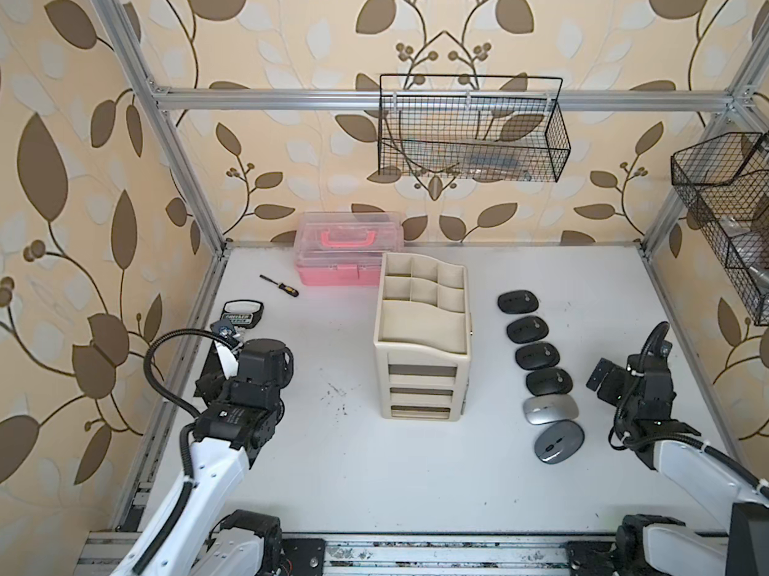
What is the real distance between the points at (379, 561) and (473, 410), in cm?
32.5
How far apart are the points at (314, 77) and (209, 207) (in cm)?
47.0
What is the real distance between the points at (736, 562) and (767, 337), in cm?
60.5
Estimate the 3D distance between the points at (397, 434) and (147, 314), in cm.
57.9
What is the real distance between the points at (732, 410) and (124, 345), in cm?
125.6
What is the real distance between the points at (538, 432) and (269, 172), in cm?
84.6
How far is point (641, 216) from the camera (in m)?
1.189
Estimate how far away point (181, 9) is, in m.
0.833
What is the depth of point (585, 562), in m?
0.745
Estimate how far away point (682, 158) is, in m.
0.869
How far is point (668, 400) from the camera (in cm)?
68.3
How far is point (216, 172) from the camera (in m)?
1.096
